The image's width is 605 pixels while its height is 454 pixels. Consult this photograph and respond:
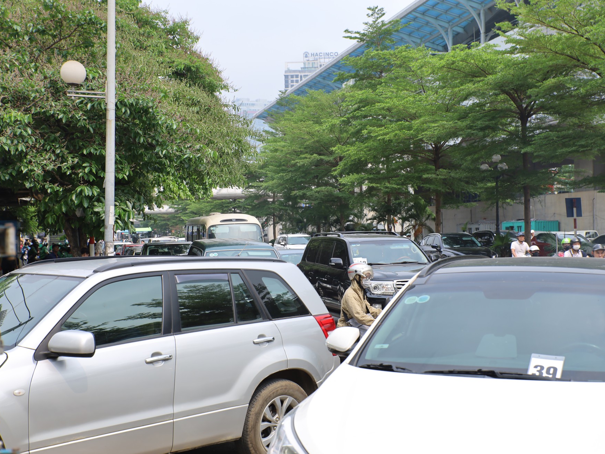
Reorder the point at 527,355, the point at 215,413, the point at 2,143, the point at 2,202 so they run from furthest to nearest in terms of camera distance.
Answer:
the point at 2,202 > the point at 2,143 > the point at 215,413 > the point at 527,355

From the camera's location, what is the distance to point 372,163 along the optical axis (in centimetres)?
2975

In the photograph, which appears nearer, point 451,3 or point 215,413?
point 215,413

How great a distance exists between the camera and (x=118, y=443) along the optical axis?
4.05 metres

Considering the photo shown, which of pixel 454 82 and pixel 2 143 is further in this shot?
pixel 454 82

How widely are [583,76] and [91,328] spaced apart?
21.2 metres

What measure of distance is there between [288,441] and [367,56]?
107 feet

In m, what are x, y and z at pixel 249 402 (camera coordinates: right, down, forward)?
(-0.43, 1.43, 4.81)

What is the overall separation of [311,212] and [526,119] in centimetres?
1987

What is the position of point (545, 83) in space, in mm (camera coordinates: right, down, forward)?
(8154, -4823, 19621)

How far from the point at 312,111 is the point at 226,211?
19758mm

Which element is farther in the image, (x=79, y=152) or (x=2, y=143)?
(x=79, y=152)

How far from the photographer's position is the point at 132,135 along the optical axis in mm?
13456

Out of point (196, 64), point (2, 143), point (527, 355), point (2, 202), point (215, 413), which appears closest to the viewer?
point (527, 355)

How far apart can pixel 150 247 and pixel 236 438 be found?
42.0 ft

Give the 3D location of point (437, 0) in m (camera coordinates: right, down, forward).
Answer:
(11.49, -19.32, 50.02)

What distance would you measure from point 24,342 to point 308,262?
1098 centimetres

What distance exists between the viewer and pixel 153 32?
20.8m

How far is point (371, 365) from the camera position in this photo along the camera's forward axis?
334cm

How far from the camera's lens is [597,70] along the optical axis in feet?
62.3

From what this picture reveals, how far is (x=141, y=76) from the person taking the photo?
597 inches

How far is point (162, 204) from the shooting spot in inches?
812

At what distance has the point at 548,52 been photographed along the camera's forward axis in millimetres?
19557
